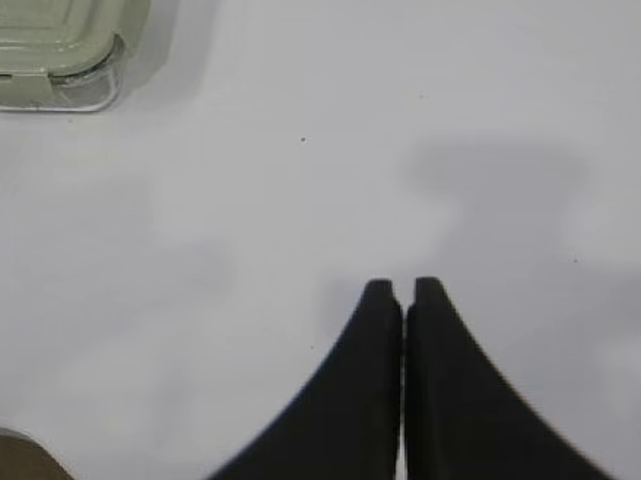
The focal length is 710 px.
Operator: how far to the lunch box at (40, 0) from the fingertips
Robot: approx. 0.359 metres
